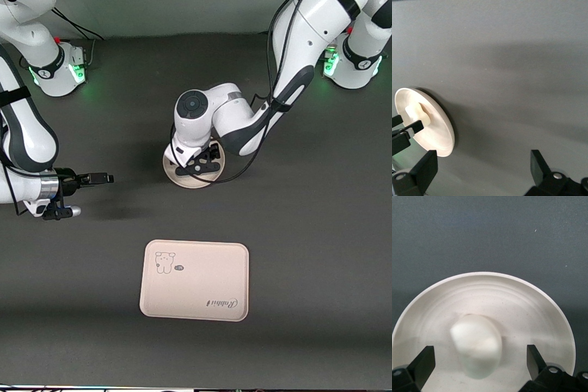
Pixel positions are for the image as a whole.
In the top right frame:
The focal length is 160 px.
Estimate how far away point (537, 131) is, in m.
0.25
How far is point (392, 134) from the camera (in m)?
0.31
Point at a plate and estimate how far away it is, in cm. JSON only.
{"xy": [436, 131], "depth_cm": 40.8}
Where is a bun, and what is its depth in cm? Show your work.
Position in the image: (415, 113)
Opposite edges: (410, 104), (426, 126)
Apparent size = sqrt((426 - 410)^2 + (126 - 104)^2) = 27 px
Physical size ≈ 6.5 cm
Distance from the camera = focal length * physical size / apparent size = 160 * 6.5 / 27 = 38.5 cm
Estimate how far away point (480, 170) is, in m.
0.39
